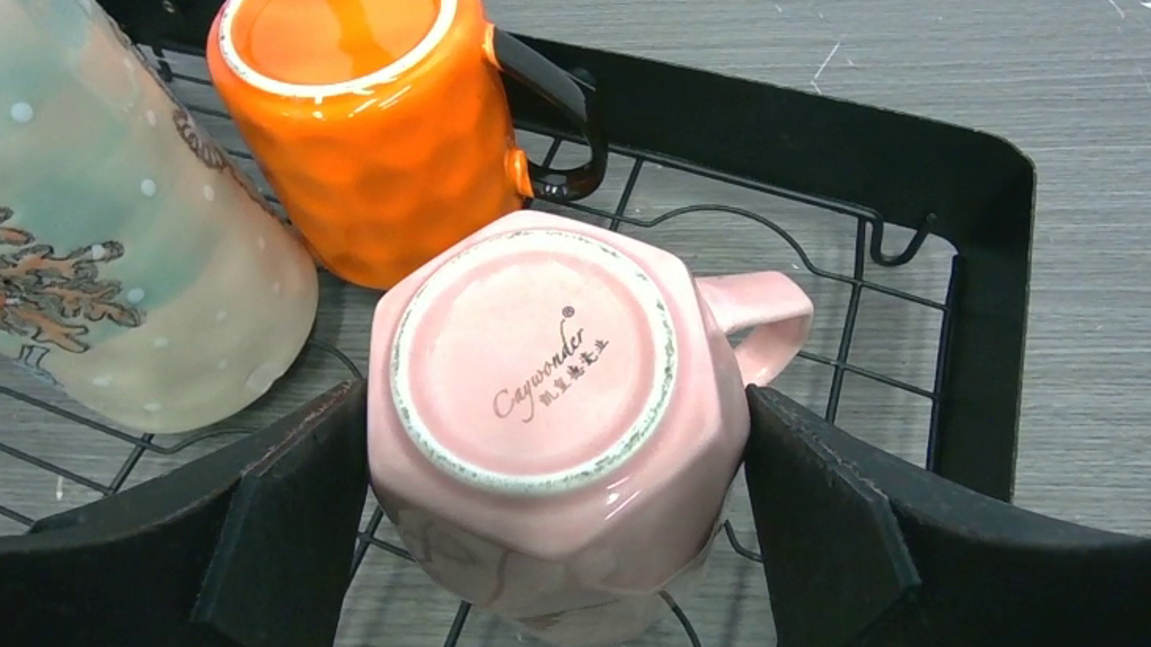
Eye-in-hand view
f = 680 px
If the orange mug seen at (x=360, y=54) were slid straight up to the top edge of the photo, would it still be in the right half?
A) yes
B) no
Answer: B
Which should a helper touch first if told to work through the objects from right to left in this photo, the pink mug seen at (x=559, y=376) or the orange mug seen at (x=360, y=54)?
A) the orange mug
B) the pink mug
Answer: B
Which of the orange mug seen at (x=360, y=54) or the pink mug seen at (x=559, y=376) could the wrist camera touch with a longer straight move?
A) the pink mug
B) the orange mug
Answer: B
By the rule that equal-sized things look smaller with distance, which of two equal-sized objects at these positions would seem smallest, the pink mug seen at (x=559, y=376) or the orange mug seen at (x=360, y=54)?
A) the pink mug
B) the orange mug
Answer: B
